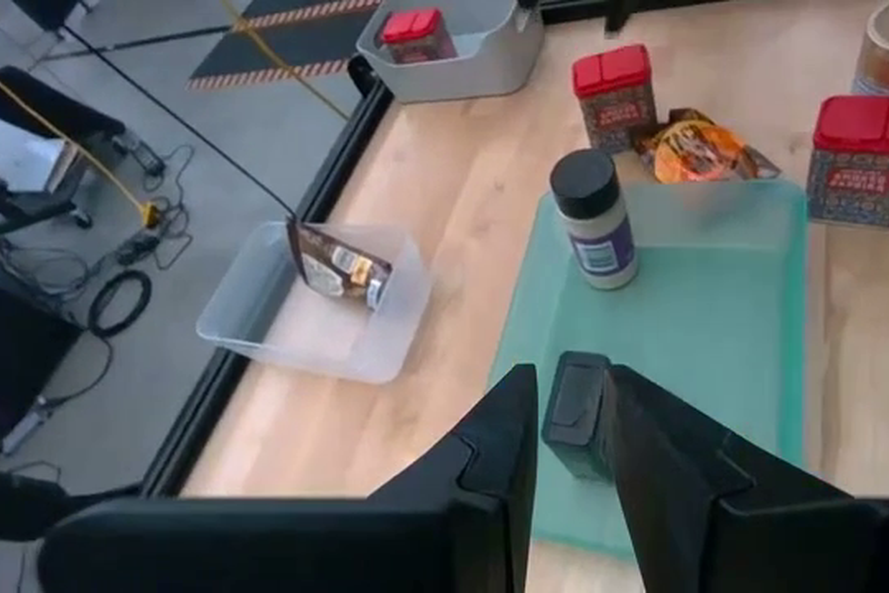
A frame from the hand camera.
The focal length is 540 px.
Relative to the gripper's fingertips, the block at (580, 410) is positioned 2.5 centimetres right, 10.4 centimetres down and 16.3 centimetres forward.
